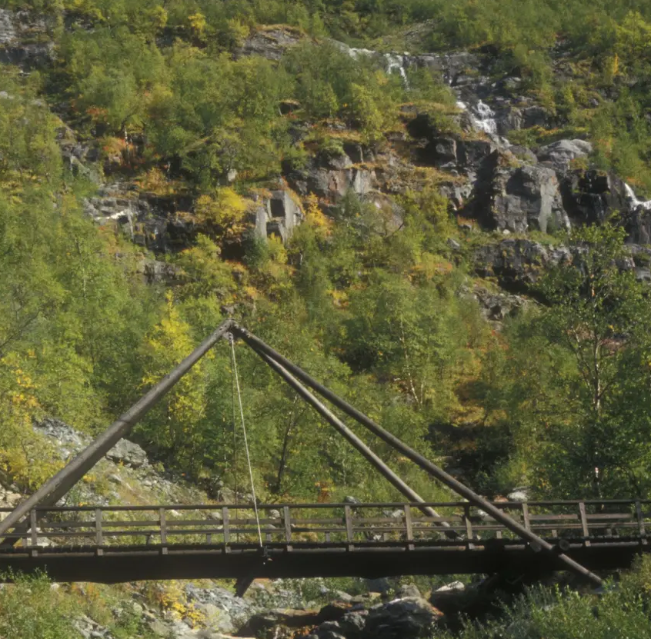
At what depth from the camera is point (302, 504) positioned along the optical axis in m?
25.2

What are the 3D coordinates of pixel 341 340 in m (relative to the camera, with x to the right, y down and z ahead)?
(1.01, 1.32, 63.87)

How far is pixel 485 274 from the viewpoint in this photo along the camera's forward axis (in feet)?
255

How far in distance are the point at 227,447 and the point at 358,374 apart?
1772cm

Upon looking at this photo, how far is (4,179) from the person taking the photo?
68.4 m

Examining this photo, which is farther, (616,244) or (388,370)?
(388,370)

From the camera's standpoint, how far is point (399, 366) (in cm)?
6079

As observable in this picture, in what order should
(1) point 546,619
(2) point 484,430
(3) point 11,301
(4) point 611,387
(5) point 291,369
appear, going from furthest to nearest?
(2) point 484,430 → (3) point 11,301 → (4) point 611,387 → (5) point 291,369 → (1) point 546,619

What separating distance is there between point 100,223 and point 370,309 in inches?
826

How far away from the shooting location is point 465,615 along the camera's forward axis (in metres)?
27.8

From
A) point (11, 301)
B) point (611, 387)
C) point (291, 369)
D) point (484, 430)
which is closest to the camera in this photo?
point (291, 369)

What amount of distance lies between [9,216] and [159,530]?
122 feet

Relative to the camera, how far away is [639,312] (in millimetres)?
38433

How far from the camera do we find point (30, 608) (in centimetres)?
2374

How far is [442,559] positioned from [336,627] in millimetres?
4970

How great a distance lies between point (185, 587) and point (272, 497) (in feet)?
37.8

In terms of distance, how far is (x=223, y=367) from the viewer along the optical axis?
166ft

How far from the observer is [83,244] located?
198 feet

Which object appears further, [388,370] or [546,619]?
[388,370]

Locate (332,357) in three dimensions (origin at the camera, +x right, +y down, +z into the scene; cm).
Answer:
(40, 208, 5439)

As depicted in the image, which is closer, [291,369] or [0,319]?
[291,369]

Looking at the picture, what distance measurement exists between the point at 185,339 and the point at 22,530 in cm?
2534

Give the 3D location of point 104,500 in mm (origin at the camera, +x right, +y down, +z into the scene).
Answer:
(-7886, 6469, 36088)
